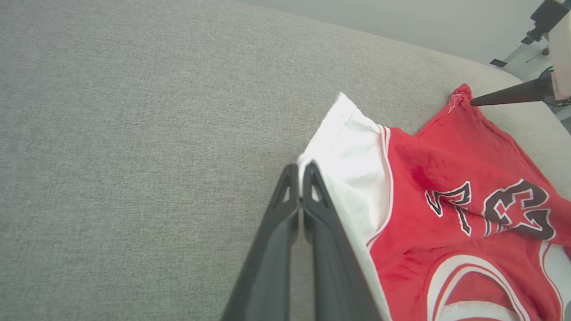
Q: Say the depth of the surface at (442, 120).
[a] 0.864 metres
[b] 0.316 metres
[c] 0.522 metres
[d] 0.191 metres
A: [b] 0.316 metres
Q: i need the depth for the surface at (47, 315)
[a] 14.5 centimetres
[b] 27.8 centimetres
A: [a] 14.5 centimetres
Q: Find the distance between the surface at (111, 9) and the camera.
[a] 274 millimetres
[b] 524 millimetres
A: [a] 274 millimetres
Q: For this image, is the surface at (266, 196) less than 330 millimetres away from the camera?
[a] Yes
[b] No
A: [a] Yes
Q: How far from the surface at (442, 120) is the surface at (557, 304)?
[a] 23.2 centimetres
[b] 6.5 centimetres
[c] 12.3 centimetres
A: [a] 23.2 centimetres
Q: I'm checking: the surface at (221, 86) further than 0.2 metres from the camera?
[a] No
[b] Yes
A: [b] Yes
